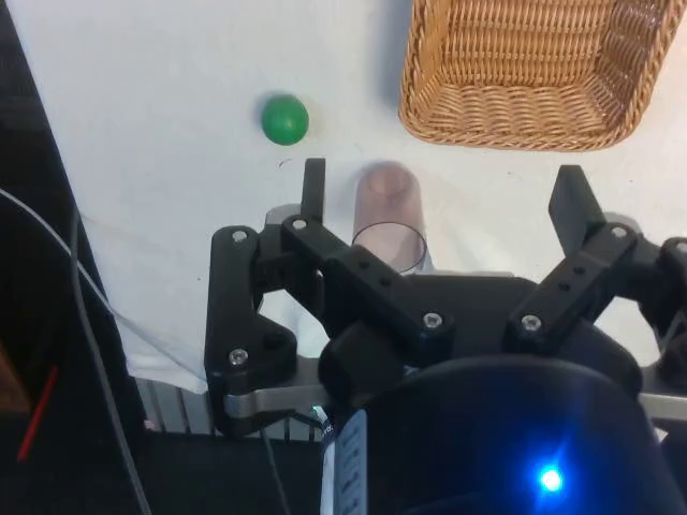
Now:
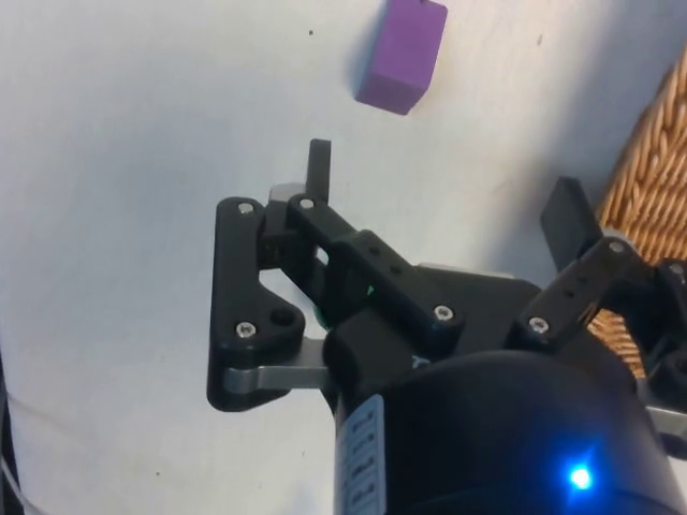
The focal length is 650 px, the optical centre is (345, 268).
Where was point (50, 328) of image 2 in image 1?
[100, 172]
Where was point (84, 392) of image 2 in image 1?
[133, 219]
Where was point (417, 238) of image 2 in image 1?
[323, 67]
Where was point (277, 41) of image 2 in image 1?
out of view
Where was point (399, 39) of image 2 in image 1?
out of view
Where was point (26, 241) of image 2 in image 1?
[70, 108]
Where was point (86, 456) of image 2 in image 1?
[146, 271]
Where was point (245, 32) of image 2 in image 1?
out of view
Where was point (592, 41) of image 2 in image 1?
out of view
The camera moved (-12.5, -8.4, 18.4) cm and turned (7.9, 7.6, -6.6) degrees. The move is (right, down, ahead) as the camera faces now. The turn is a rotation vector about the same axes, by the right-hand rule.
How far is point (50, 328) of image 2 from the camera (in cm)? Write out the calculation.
Same point in image 1: (100, 172)
Lens distortion: small
With the camera's turn undone = (100, 172) rotated by (-7.9, -7.6, 6.6) degrees = (9, 225)
Parallax in y = 225 − 328 = -103 px
Pixels from centre = 225 − 268 = -43 px
Depth = (focal length × move down − pixels from centre × move ahead) ÷ parallax = (650 × (-8.4) − (-43) × 18.4) ÷ (-103) = (-5460 − (-791.2)) ÷ (-103) = -4668.8 ÷ (-103) = 45.3 cm
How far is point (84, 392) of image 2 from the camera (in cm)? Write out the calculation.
Same point in image 1: (133, 219)
Lens distortion: small
With the camera's turn undone = (133, 219) rotated by (-7.9, -7.6, 6.6) degrees = (36, 278)
Parallax in y = 278 − 392 = -114 px
Pixels from centre = 278 − 268 = 10 px
Depth = (focal length × move down − pixels from centre × move ahead) ÷ parallax = (650 × (-8.4) − 10 × 18.4) ÷ (-114) = (-5460 − 184) ÷ (-114) = -5644 ÷ (-114) = 49.5 cm
